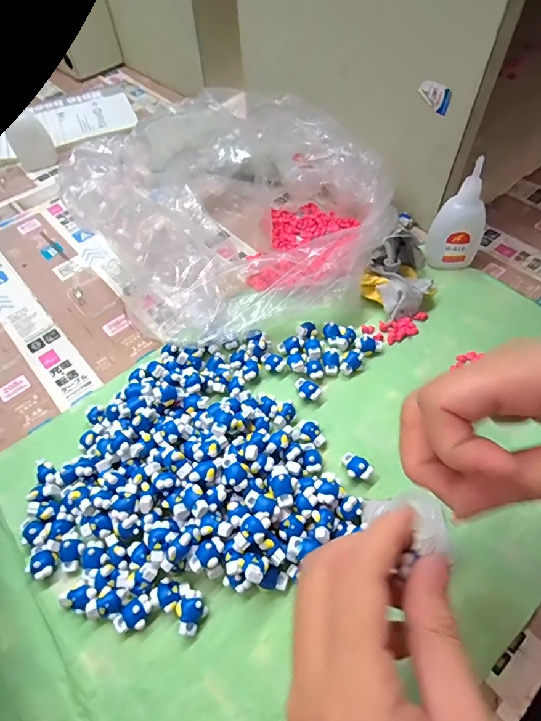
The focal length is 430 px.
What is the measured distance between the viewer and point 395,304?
0.354 m

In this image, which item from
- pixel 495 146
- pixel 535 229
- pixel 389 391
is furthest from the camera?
pixel 495 146

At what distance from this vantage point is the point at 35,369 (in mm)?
352

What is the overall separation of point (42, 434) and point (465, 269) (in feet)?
1.247

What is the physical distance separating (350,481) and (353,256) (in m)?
0.181

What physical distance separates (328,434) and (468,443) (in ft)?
0.499

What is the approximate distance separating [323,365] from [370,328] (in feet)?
0.189

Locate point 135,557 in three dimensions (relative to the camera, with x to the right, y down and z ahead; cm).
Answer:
(-8.1, 11.7, 25.4)

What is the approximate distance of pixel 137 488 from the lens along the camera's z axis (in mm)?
268

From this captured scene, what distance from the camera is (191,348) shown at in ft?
1.114

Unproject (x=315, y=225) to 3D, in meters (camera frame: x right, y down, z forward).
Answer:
(0.046, -0.139, 0.436)

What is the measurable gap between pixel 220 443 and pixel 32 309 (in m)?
0.243

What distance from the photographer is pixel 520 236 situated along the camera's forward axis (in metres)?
0.411

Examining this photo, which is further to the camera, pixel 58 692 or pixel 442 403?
pixel 58 692

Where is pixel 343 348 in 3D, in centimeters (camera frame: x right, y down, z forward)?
(5.9, -1.0, 34.4)

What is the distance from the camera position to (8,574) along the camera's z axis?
262 mm

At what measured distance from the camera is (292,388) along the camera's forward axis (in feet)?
1.077

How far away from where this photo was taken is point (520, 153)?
494 millimetres

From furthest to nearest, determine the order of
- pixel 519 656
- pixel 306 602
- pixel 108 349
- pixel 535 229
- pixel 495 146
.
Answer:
pixel 495 146 > pixel 535 229 > pixel 108 349 > pixel 519 656 > pixel 306 602

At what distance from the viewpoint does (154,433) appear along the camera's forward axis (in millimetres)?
292

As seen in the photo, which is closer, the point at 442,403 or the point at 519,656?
the point at 442,403

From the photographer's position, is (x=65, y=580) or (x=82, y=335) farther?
(x=82, y=335)

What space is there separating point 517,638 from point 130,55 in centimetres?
84.3
